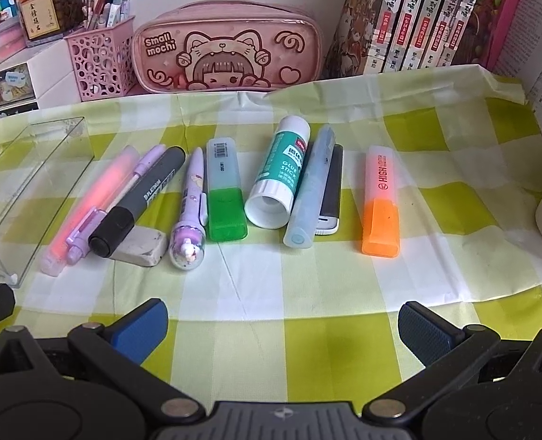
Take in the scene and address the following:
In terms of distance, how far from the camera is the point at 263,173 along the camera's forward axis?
0.775 ft

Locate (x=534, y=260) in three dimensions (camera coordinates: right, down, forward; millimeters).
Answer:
(181, 28, 192)

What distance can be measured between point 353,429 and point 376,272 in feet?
0.533

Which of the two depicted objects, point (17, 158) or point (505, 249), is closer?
point (505, 249)

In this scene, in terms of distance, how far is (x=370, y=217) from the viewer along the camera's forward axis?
0.222 metres

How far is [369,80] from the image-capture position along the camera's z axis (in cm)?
31.0

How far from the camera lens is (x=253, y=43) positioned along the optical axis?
0.364m

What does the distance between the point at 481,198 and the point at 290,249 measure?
0.543 ft

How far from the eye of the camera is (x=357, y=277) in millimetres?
202

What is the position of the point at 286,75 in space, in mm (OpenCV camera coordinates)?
(17, -170, 392)

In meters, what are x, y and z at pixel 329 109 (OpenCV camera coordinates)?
(0.059, -0.112, 0.344)

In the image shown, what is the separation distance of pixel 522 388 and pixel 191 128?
345 millimetres

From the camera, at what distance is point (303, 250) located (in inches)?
8.68

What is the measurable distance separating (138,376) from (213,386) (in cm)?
10.2

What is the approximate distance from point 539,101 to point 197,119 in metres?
0.354

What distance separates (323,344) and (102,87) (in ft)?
1.403

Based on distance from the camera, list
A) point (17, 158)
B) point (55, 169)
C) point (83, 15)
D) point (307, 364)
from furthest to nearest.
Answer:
point (83, 15), point (17, 158), point (55, 169), point (307, 364)

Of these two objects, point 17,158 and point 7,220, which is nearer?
point 7,220

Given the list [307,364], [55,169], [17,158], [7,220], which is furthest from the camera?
[17,158]

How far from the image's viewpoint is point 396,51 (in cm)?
29.2

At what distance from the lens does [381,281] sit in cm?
19.8

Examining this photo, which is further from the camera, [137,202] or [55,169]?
[55,169]

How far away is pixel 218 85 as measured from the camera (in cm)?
39.5
